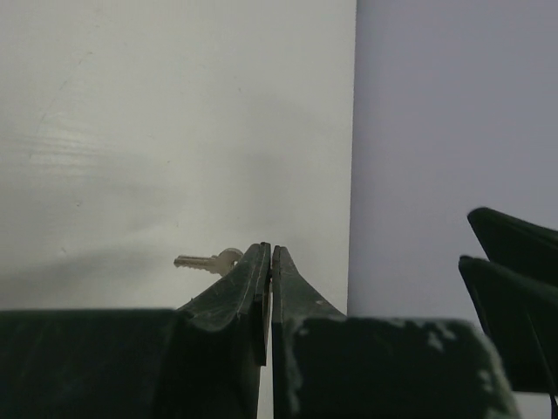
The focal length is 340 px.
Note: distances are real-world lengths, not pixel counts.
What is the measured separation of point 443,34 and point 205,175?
1.961 feet

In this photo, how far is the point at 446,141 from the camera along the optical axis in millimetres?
642

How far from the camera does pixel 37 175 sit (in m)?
0.16

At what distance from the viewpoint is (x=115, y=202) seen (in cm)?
20.4

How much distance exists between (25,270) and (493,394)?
0.19m

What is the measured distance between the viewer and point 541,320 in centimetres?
18.3

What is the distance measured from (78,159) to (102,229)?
1.63 inches

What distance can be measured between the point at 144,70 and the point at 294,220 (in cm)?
26.4

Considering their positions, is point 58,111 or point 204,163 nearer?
point 58,111

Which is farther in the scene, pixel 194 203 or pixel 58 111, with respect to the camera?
pixel 194 203

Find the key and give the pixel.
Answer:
[205, 262]

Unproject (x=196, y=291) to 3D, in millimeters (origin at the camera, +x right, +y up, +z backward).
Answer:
(-69, -63, -274)

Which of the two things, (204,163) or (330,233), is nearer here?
(204,163)

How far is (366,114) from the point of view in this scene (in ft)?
2.33

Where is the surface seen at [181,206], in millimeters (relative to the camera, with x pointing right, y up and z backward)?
(-76, 5, -255)

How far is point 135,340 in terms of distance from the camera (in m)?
0.03

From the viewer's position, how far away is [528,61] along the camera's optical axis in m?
0.58

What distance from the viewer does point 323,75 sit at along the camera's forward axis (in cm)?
50.9
